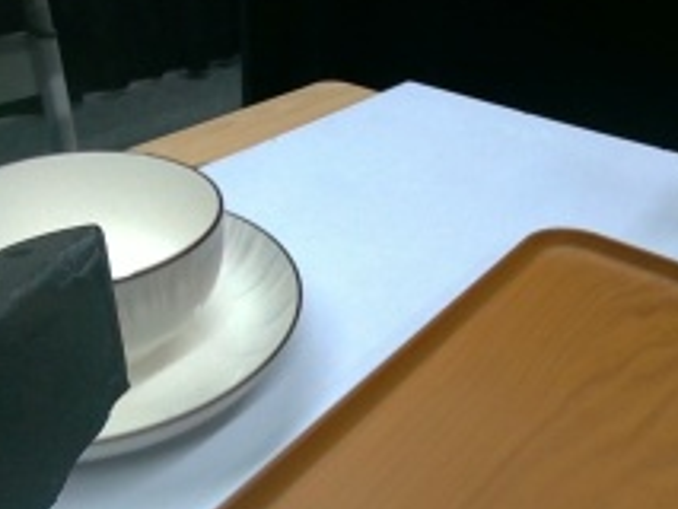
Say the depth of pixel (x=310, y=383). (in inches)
12.1 in.
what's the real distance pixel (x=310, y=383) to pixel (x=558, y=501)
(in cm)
11.7 cm.
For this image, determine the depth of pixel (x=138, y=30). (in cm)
248.8 cm.
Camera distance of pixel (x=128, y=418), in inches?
10.9 in.
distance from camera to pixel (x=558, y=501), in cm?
25.0 cm.
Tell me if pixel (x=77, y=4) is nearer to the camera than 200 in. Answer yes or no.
Yes.
